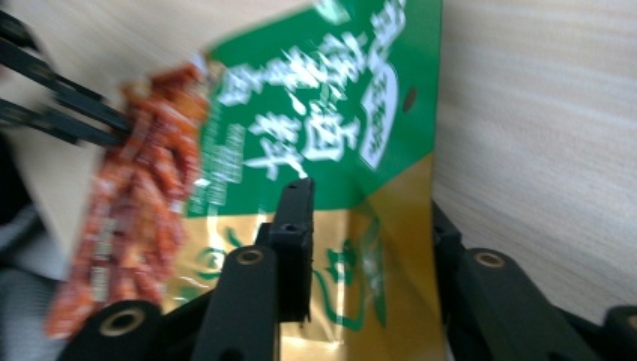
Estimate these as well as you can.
1. Of pixel (194,72) and pixel (196,212), which has the smaller depth?
pixel (196,212)
2. Is it pixel (95,69) or pixel (344,106) that's closer to the camera?
pixel (344,106)
3. Pixel (196,212) and pixel (344,106): distance? In metres, please.
approx. 0.081 meters
4. Looking at this photo, what's the depth of pixel (573,236)? In metres, please.
approx. 0.093 meters
5. Tell me how far into the scene pixel (280,63) sits, measured from the camera. In metres, please.
approx. 0.154 meters
6. Camera-to-pixel (114,298) range? In metres, please.
approx. 0.162 meters
